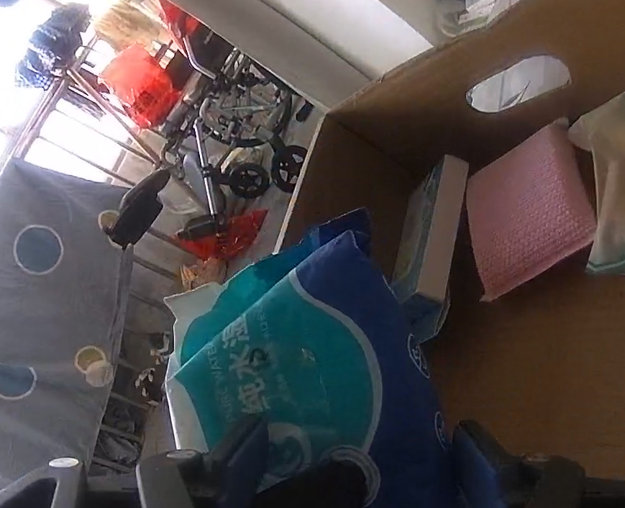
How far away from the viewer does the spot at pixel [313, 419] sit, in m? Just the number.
0.13
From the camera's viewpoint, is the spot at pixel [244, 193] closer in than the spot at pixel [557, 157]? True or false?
false
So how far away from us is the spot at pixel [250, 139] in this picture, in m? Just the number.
2.00
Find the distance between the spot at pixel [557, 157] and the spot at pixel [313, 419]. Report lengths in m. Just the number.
0.26
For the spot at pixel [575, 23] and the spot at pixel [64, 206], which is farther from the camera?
spot at pixel [64, 206]
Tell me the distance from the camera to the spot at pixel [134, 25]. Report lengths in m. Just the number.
2.45
